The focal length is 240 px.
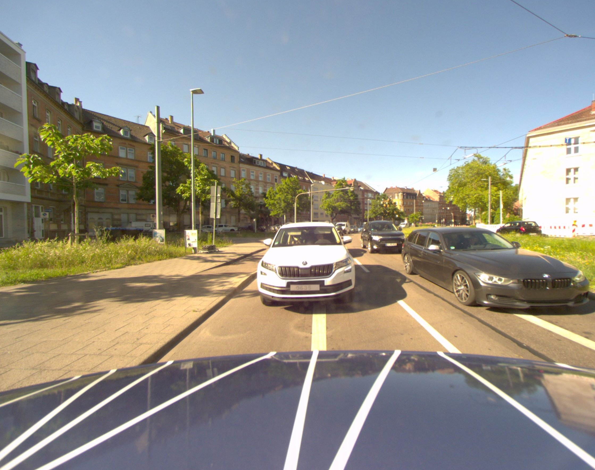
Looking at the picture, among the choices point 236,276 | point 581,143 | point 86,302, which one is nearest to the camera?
point 86,302

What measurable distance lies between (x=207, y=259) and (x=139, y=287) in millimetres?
5180

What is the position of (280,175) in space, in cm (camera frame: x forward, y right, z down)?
(6685, -420, -1645)

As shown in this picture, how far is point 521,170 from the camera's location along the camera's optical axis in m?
47.0

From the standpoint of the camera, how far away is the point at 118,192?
41.1 metres

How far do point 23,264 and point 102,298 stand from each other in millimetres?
5195

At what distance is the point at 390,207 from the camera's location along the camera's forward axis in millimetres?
76080

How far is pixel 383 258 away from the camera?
10923 mm

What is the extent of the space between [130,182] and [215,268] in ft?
136

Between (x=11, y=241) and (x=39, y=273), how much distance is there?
23231 mm

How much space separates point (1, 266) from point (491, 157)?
72860 millimetres

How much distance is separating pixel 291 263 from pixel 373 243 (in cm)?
802

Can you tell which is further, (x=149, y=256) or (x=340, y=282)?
(x=149, y=256)

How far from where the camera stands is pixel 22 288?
6.58m

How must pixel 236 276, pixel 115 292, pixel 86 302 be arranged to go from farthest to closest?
1. pixel 236 276
2. pixel 115 292
3. pixel 86 302

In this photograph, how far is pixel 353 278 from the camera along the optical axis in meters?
4.39

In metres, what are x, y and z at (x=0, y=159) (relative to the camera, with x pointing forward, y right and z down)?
(23.08, -25.50, -6.58)

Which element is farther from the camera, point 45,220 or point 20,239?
point 45,220

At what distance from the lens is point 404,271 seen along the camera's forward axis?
715 cm

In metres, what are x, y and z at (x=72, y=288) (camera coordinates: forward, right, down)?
(6.58, -5.56, 1.33)

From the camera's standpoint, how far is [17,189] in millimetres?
24618

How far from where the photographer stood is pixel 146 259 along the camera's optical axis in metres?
10.7

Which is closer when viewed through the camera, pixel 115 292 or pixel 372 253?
pixel 115 292
